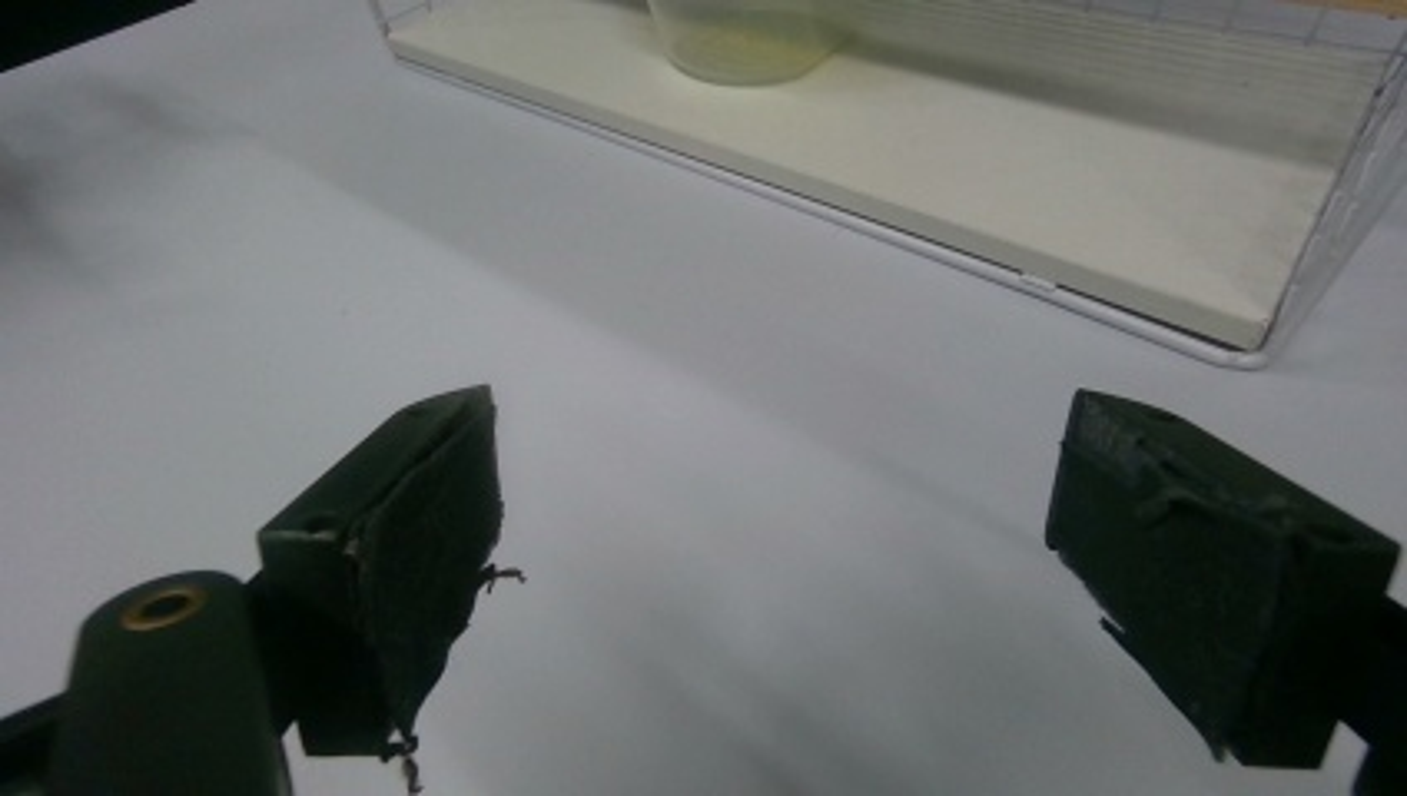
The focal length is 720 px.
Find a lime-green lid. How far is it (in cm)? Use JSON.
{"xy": [741, 38], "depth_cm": 26.9}
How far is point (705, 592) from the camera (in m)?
0.164
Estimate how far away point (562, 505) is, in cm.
18.3
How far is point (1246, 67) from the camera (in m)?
0.251
